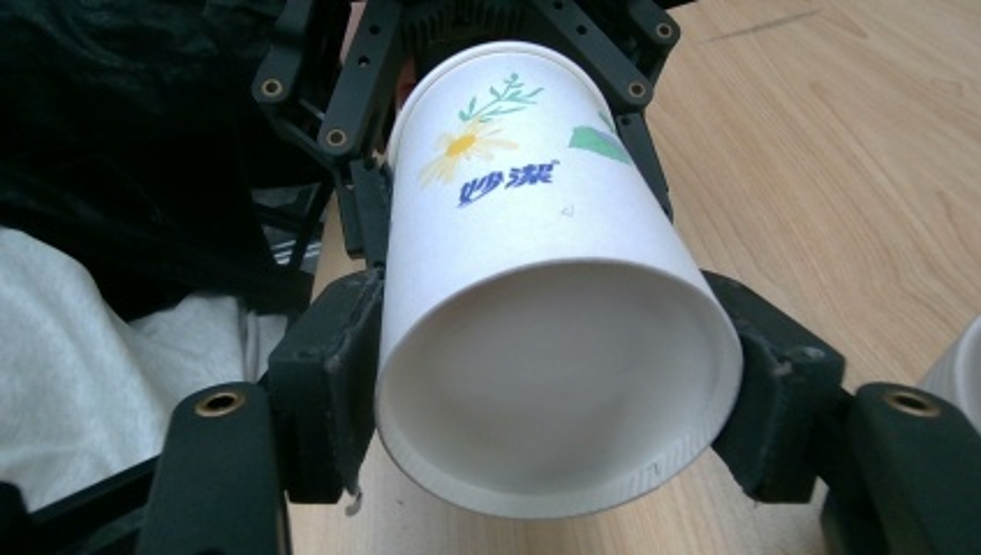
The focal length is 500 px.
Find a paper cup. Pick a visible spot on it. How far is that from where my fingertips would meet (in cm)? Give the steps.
Where the fingertips would meet: pixel (529, 306), depth ≈ 11.2 cm
Paper cup: pixel (563, 357), depth ≈ 7.2 cm
Ahead = object depth - fingertip depth = 7.2 - 11.2 = -4.0 cm
Right of the fingertips ≈ 0.2 cm
Down from the fingertips ≈ 0.5 cm
Total distance = sqrt(ahead^2 + right^2 + down^2) = sqrt((-4.0)^2 + 0.2^2 + 0.5^2) = 4.0 cm
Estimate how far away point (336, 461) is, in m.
0.071
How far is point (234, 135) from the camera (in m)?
0.369
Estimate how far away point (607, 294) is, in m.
0.068
